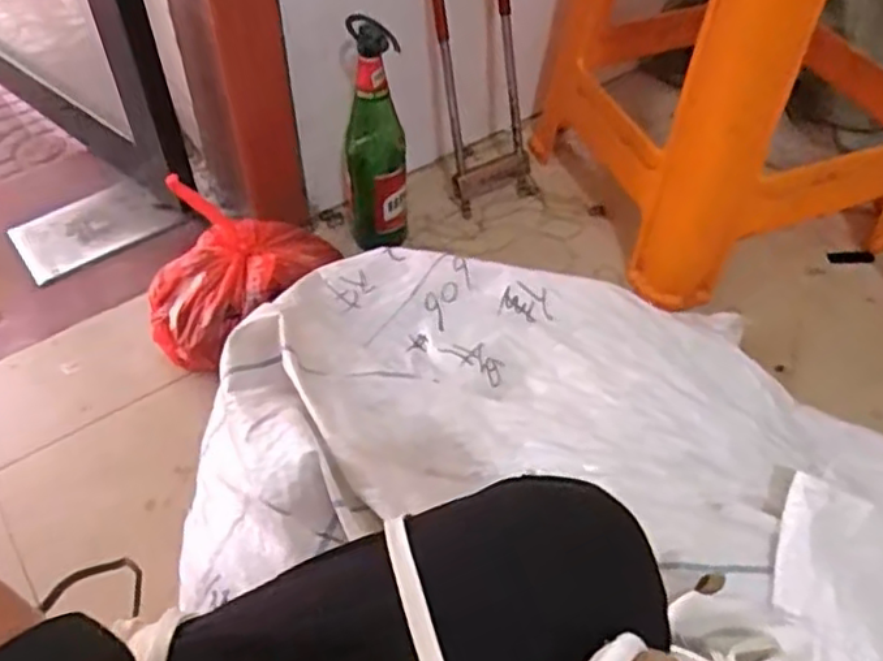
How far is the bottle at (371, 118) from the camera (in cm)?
95.7
